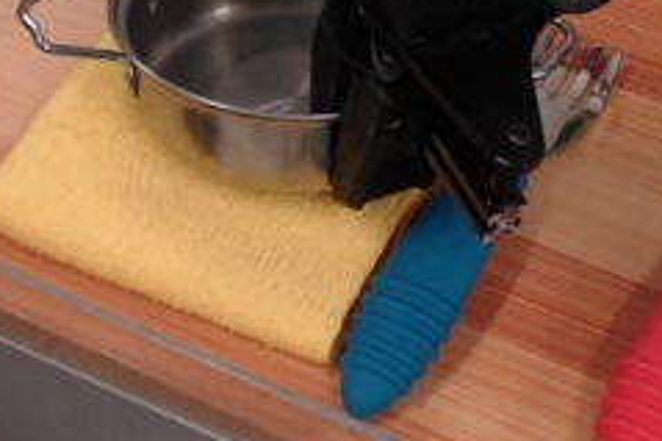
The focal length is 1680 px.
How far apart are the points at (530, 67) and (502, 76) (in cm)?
0.7
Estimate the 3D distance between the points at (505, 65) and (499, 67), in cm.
0.2
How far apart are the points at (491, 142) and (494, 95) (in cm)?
1.3
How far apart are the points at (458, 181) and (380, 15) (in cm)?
4.2
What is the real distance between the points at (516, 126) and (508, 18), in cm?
3.2
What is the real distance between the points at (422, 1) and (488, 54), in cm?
2.3
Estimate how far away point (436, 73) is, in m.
0.37
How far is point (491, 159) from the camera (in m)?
0.38
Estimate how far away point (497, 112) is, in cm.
36.6
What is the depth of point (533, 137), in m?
0.36
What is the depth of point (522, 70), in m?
0.38
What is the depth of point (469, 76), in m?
0.37
